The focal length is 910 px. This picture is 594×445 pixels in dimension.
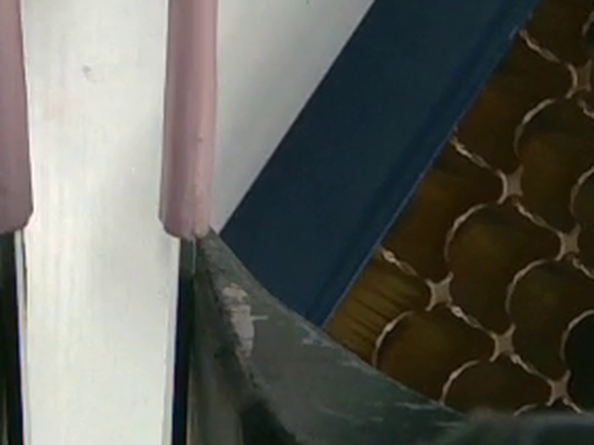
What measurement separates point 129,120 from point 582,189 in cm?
17.1

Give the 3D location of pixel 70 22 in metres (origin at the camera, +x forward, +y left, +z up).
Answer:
(0.257, 0.066, 0.059)

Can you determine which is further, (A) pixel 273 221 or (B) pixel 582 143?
(B) pixel 582 143

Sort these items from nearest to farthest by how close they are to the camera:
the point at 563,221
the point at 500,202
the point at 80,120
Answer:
the point at 80,120, the point at 500,202, the point at 563,221

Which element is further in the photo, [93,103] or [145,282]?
[145,282]

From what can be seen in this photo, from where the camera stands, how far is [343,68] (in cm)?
31.6

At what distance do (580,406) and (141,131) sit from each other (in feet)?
0.712

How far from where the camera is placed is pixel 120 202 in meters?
0.289

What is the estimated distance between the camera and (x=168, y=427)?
0.332 meters

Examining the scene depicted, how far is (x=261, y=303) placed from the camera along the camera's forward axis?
0.353 ft

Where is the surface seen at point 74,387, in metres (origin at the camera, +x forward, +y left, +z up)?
(0.302, 0.075, -0.055)

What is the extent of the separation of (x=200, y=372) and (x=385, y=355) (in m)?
0.232

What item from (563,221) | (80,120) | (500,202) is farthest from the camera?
(563,221)

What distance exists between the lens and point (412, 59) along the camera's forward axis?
0.297 m

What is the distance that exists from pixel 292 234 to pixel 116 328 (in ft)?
0.221

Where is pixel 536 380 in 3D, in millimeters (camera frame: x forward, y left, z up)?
(369, -85, -57)

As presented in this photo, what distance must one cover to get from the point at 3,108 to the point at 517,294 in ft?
0.896

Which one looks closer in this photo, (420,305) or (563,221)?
(420,305)

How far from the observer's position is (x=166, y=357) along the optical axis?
1.057 feet

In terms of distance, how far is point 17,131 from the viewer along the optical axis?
10.8 centimetres

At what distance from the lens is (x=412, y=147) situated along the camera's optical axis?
0.920ft

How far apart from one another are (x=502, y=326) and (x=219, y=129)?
12.5 centimetres

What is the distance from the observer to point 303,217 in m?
0.294
